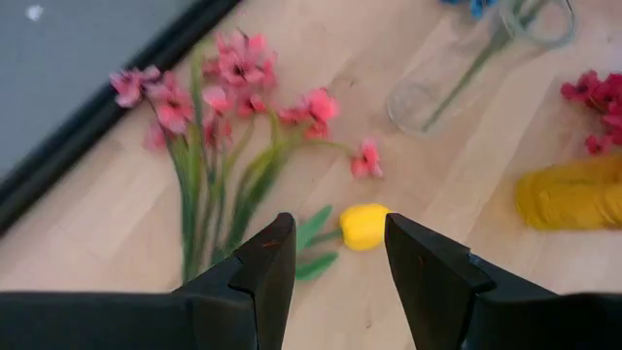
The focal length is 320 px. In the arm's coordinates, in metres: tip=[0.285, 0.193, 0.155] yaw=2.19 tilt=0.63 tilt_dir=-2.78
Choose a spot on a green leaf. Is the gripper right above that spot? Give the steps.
Green leaf: at (309, 270)
Going straight down, the gripper lands at: (291, 249)
Gap right in the picture ≈ 0.015 m
Gap up in the picture ≈ -0.017 m
Picture right, in the arm's axes = (cos(yaw), sin(yaw)) = (cos(2.19), sin(2.19)) = (-0.580, 0.814)
Picture up, in the arm's axes = (-sin(yaw), cos(yaw)) = (-0.814, -0.580)
Move = gap right × picture right + gap up × picture up = 0.015 × (-0.580, 0.814) + (-0.017) × (-0.814, -0.580) = (0.005, 0.022) m
Goal = tip + move = (0.285, 0.193) + (0.005, 0.022) = (0.290, 0.215) m
Distance to move = √(0.005² + 0.022²) = 0.023 m
Lined up (within 0.02 m)? 0.023 ≥ 0.02, so no
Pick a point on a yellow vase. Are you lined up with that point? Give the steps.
Yellow vase: at (569, 194)
Going straight down, the gripper lands at: (291, 249)
Gap right in the picture ≈ 0.218 m
Gap up in the picture ≈ 0.042 m
Picture right, in the arm's axes = (cos(yaw), sin(yaw)) = (cos(2.19), sin(2.19)) = (-0.580, 0.814)
Picture up, in the arm's axes = (-sin(yaw), cos(yaw)) = (-0.814, -0.580)
Move = gap right × picture right + gap up × picture up = 0.218 × (-0.580, 0.814) + 0.042 × (-0.814, -0.580) = (-0.161, 0.153) m
Goal = tip + move = (0.285, 0.193) + (-0.161, 0.153) = (0.124, 0.346) m
Distance to move = √((-0.161)² + 0.153²) = 0.222 m
Lined up (within 0.02 m)? 0.222 ≥ 0.02, so no
